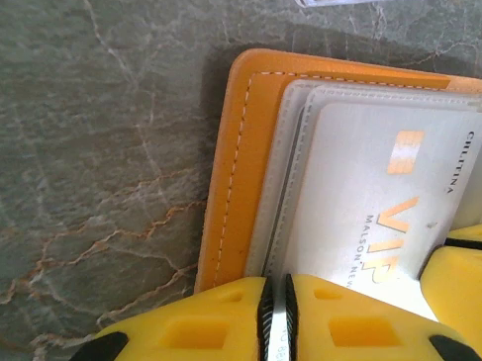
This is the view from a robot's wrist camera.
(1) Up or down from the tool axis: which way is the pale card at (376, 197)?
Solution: Up.
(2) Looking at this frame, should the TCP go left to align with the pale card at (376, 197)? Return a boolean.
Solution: False
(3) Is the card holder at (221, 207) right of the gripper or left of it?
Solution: Left.
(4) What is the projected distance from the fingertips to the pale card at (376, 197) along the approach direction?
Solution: Approximately 10 mm.
